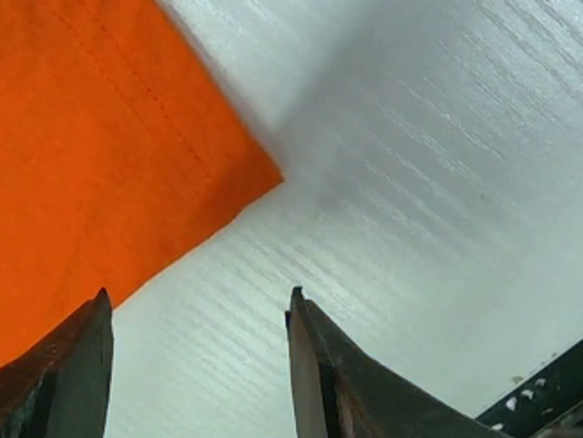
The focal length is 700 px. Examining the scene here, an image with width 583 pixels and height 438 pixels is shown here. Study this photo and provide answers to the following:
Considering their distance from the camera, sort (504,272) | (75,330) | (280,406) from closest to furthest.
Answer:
(75,330)
(504,272)
(280,406)

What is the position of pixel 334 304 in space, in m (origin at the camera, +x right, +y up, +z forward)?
(0.011, -0.022, 0.186)

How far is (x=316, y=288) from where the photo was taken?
185mm

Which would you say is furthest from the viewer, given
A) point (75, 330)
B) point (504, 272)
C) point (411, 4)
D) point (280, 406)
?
point (280, 406)

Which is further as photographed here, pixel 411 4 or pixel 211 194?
pixel 211 194

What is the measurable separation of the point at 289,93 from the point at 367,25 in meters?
0.02

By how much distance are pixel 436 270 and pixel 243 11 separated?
0.260 ft

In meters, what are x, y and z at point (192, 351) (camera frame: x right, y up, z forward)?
(-0.028, -0.038, 0.196)

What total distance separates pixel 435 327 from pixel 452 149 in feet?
0.16

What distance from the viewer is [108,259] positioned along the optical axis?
0.614 feet

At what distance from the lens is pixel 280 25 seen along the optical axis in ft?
0.53

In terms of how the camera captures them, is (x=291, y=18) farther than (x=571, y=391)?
No

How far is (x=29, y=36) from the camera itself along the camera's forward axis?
16.6cm

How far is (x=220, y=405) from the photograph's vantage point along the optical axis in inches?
7.93

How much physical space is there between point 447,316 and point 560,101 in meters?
0.06

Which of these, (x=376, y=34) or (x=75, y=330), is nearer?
(x=75, y=330)

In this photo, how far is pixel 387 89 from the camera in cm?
16.4

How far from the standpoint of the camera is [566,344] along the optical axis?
0.602 feet

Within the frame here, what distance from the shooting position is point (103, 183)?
7.05 inches

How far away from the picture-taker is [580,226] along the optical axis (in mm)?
171

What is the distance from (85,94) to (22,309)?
68 mm

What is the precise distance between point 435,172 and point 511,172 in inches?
0.68

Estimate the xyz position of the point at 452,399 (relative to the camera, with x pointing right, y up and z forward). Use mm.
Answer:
(43, -49, 192)
